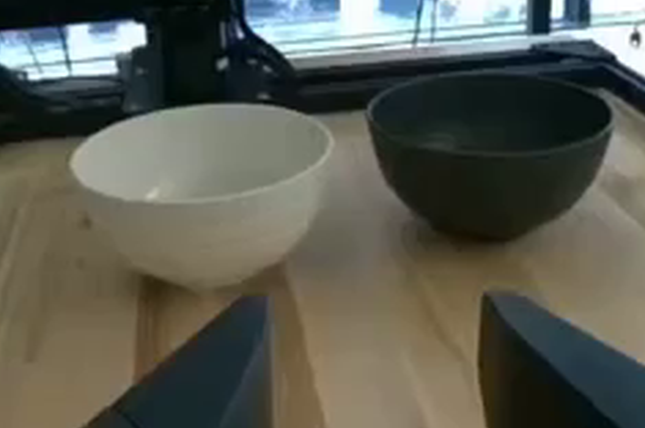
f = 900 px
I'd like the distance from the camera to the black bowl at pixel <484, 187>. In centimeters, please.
roughly 50.4 cm
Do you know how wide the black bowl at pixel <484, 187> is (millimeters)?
roughly 129 mm
